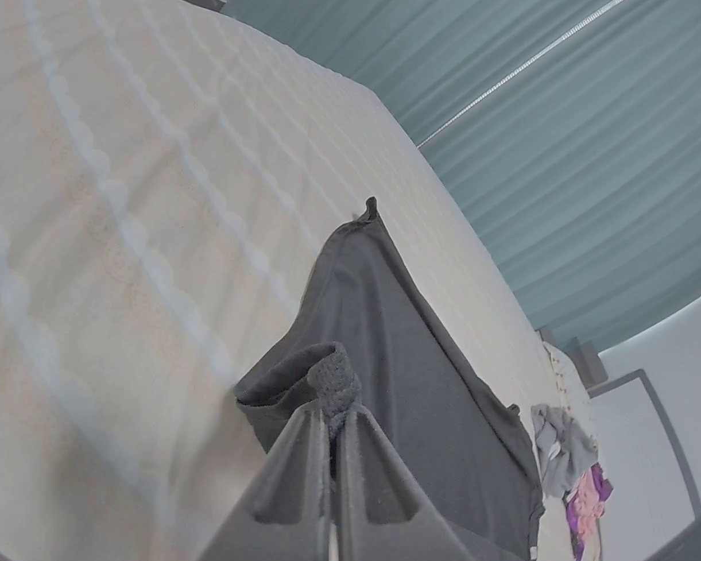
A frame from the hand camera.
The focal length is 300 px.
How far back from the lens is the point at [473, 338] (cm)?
about 53 cm
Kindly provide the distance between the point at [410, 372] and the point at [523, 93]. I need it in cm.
about 156 cm
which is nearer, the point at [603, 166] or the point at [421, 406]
the point at [421, 406]
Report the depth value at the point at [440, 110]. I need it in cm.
about 137 cm
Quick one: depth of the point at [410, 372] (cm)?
about 31 cm
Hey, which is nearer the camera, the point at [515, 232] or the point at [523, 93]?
the point at [523, 93]
